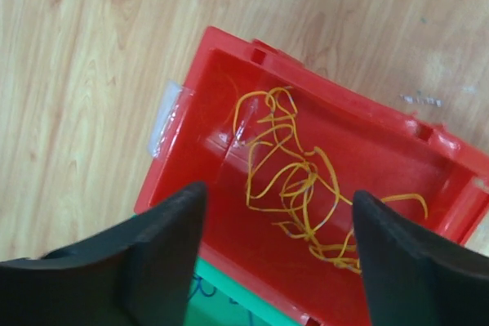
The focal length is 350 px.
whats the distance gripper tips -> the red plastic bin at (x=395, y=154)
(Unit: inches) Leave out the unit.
4.6

